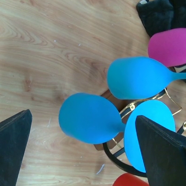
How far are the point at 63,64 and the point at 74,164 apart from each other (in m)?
0.243

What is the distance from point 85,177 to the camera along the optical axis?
1.493 feet

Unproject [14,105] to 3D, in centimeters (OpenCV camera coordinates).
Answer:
(-16.0, 2.5, 36.1)

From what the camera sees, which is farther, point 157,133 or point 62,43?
point 62,43

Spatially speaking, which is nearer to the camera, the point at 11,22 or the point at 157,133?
the point at 157,133

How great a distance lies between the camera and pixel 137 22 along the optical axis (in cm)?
55.9

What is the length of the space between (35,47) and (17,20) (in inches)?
2.46

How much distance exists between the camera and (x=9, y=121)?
112 millimetres

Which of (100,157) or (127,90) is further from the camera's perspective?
(100,157)

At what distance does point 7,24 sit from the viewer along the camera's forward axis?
35.2 cm

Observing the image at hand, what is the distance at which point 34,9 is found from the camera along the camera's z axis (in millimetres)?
383

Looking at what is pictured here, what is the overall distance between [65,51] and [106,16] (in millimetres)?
165

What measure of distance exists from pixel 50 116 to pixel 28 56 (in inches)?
5.47

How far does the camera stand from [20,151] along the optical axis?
0.123 meters

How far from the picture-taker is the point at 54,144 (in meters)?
0.408

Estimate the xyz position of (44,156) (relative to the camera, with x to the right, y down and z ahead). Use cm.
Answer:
(-10.8, 14.0, 39.5)

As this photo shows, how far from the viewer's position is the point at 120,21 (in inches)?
20.54
